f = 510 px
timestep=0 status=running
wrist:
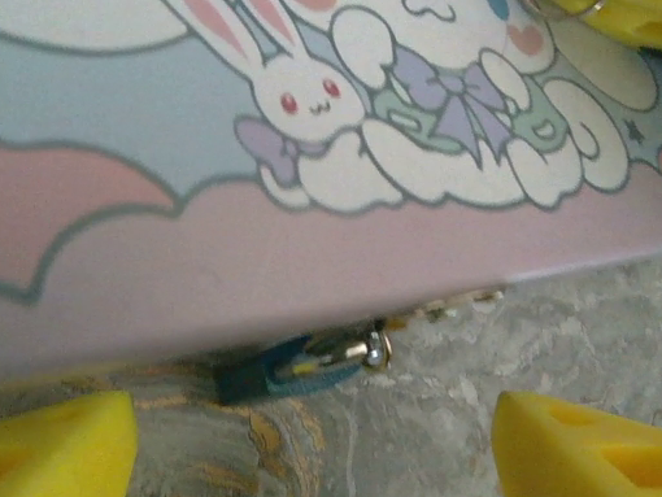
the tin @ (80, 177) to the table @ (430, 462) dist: 5.1 in.
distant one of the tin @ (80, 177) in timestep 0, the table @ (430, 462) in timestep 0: The table.
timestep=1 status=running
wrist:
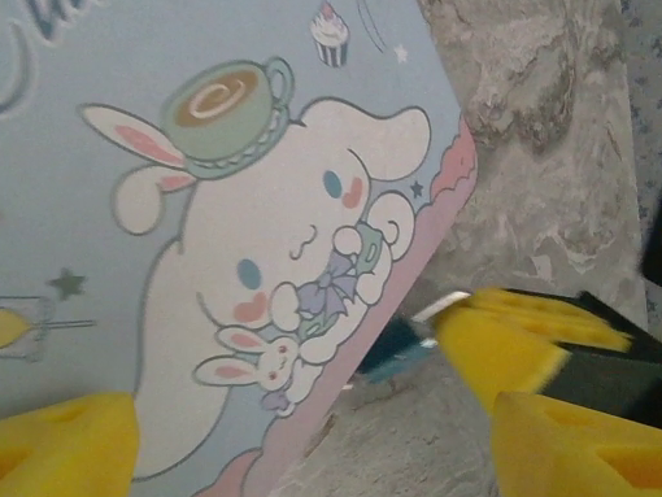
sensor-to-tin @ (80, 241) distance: 3.6 in.
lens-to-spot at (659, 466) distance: 2.9 in.
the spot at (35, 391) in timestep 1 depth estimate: 3.4 in.
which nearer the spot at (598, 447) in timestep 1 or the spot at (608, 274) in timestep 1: The spot at (598, 447) in timestep 1.
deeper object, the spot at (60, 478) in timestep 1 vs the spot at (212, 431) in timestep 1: The spot at (212, 431) in timestep 1.
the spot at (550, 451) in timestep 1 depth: 2.9 in.
